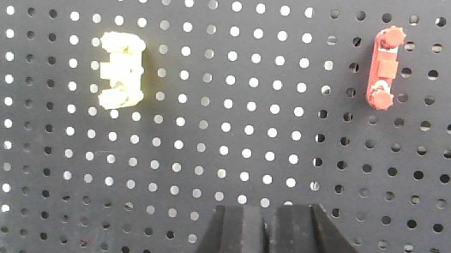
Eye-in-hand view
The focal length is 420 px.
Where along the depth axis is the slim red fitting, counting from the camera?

25.4 centimeters

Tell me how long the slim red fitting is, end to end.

4.9 centimeters

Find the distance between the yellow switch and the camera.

27.4 centimeters

